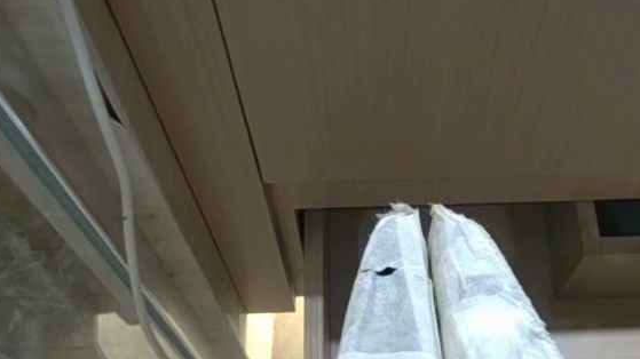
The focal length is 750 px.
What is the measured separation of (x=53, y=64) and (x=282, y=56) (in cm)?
13.2

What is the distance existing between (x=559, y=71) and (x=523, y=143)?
0.268 ft

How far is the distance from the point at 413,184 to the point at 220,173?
0.152m

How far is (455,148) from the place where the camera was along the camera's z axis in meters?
0.534

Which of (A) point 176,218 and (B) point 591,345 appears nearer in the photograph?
(A) point 176,218

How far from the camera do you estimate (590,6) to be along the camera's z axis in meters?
0.409

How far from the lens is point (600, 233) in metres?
0.681

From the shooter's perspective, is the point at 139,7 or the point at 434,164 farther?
the point at 434,164

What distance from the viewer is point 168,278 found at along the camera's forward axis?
0.591m

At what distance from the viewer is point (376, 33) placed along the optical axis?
42.8cm

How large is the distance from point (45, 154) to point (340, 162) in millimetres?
226

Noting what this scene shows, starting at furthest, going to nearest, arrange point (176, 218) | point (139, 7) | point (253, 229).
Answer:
point (253, 229) → point (176, 218) → point (139, 7)

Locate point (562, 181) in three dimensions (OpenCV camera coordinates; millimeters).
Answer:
(194, 2, 582)

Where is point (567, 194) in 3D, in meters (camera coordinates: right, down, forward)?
(0.210, 0.014, 0.615)

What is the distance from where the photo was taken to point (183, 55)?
44.3cm

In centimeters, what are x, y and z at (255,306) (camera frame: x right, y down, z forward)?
(-7.0, 13.9, 78.0)

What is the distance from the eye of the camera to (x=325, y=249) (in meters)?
0.666

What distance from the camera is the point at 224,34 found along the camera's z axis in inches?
16.88

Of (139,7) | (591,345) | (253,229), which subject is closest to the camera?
(139,7)

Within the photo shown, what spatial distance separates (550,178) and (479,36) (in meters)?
0.196

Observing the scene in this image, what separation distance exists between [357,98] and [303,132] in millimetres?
52

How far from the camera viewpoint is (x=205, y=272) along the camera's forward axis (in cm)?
61.1
